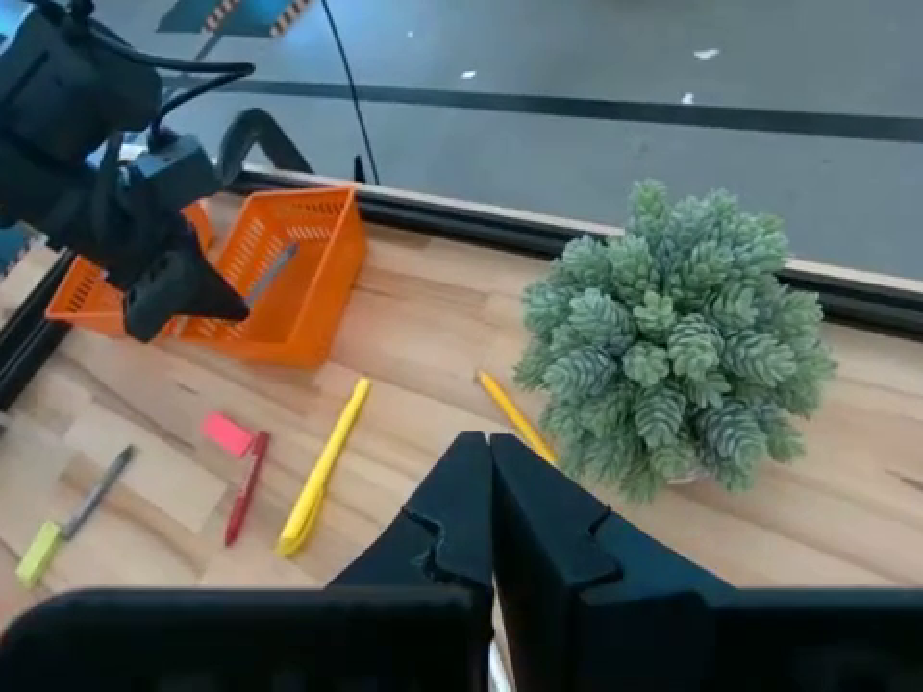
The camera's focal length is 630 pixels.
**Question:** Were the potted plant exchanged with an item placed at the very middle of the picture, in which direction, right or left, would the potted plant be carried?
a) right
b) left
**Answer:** b

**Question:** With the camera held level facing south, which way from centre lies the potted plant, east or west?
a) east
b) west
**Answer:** b

